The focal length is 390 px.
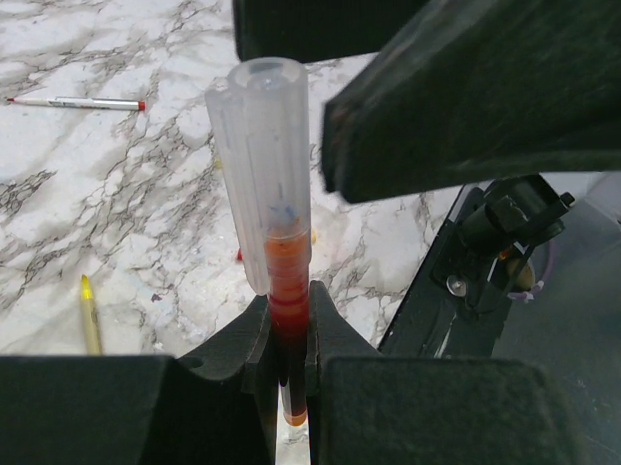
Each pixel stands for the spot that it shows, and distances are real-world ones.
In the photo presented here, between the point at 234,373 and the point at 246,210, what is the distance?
0.027 metres

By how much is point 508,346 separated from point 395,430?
20.46 inches

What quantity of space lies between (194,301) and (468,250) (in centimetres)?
36.0

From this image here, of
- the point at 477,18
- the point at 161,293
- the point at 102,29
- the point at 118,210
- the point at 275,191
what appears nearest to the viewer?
the point at 477,18

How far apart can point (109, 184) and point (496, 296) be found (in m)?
0.483

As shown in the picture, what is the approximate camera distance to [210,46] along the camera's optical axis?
0.569 m

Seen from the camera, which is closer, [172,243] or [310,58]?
[310,58]

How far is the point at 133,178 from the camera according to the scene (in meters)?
0.424

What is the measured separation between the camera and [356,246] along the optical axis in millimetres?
478

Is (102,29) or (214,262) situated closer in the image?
(214,262)

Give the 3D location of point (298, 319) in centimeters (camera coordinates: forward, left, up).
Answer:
(9.8, 0.3, -2.2)

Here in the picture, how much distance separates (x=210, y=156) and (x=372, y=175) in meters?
0.454

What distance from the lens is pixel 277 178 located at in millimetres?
62

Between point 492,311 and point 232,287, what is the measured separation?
0.327 meters

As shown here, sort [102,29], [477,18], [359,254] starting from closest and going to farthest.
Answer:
[477,18] < [359,254] < [102,29]

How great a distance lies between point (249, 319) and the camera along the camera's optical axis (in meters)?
0.102

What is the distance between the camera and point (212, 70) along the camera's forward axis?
1.789 ft

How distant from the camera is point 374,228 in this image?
1.642 ft

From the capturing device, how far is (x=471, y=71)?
0.039 m

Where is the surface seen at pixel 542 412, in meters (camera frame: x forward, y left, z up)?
(0.031, -0.019, -0.015)

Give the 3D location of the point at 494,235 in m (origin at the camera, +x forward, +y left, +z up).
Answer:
(0.489, -0.232, -0.004)

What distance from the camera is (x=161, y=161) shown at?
1.465 feet

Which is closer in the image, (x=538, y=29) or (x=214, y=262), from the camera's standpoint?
(x=538, y=29)
